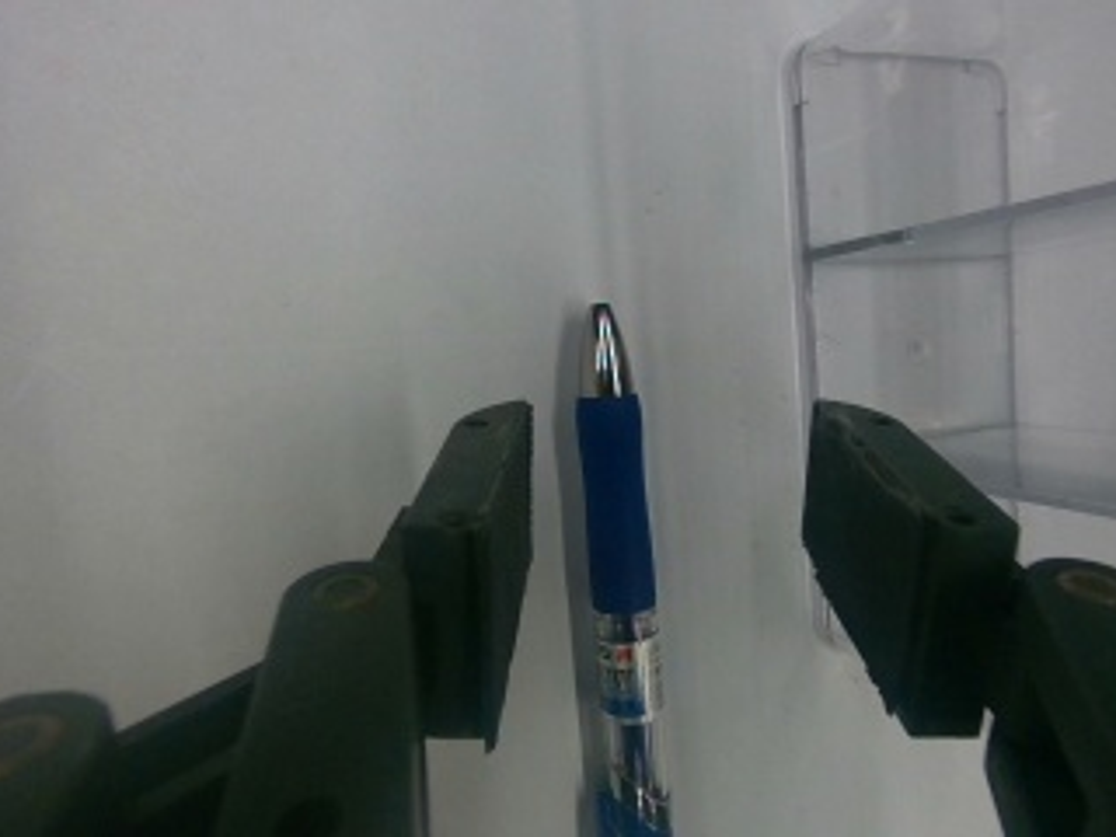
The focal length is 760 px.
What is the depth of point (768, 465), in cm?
15.9
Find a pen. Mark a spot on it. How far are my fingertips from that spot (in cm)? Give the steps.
Where the fingertips would meet: at (662, 461), depth ≈ 11.2 cm
Pen: at (612, 427), depth ≈ 13.4 cm
Forward = object depth − fingertip depth = 13.4 − 11.2 = 2.2 cm
Right of the fingertips ≈ -0.7 cm
Down from the fingertips ≈ -0.5 cm
Straight-line distance = √(forward² + right² + down²) = √(2.2² + (-0.7)² + (-0.5)²) = 2.4 cm
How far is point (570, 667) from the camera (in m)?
0.145
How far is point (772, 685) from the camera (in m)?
0.163
